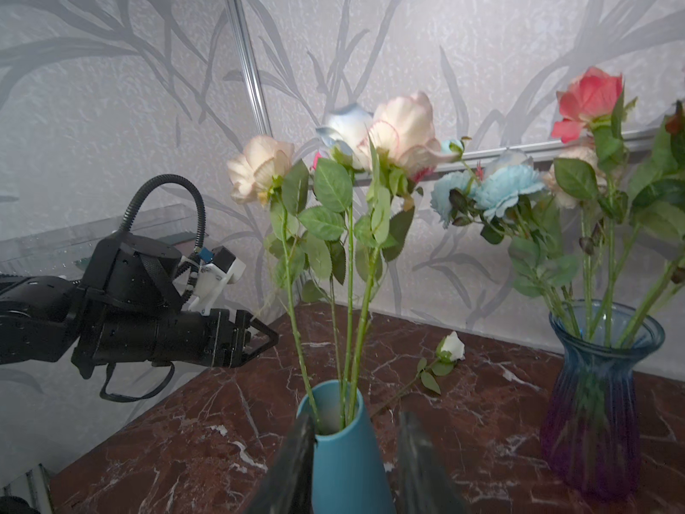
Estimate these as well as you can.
(1) How much distance separates the camera from the teal vase located at x=348, y=463? A rough figure will do.
Solution: 27 cm
(2) Range to the spot at pixel x=243, y=367? A rough figure will do.
Solution: 75 cm
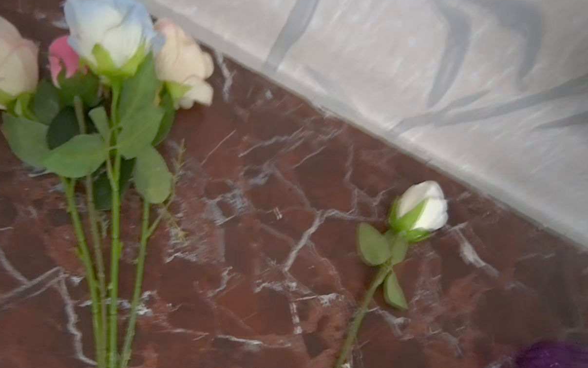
(3) How much distance separates the camera from the single white bud located at x=424, y=205? A rough figure will do.
Solution: 40 cm
(4) Range to the spot at pixel x=88, y=323? A rough figure will do.
Solution: 23 cm
